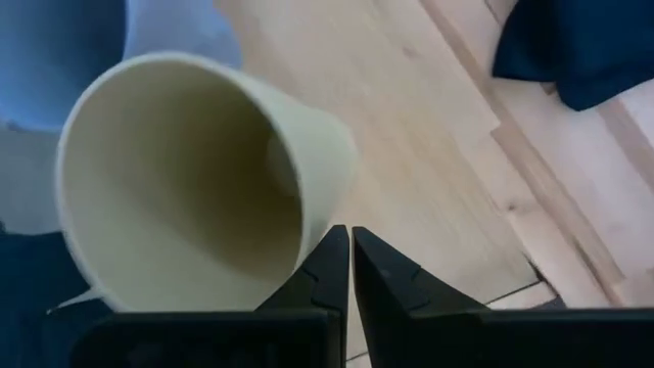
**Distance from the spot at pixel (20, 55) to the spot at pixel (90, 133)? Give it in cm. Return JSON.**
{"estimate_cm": 9.7}

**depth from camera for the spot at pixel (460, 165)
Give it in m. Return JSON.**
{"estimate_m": 0.190}

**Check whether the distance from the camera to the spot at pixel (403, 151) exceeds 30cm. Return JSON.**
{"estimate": false}

